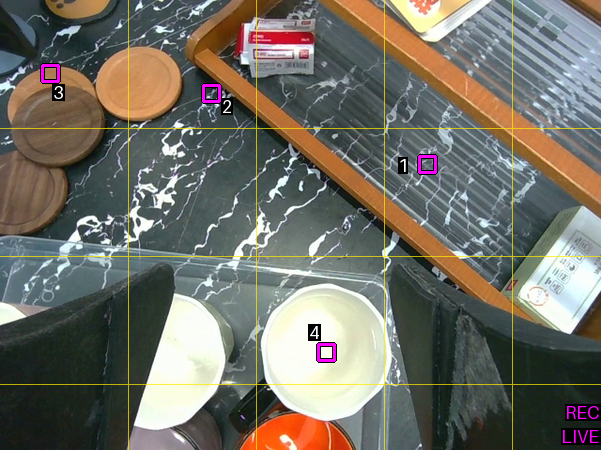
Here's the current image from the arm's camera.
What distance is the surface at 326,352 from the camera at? 9.9 inches
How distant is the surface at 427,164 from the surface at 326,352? 9.4 inches
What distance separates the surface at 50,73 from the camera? 15.4 inches
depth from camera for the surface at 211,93 15.8 inches
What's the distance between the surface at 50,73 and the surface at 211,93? 6.8 inches
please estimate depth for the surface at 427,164 15.5 inches
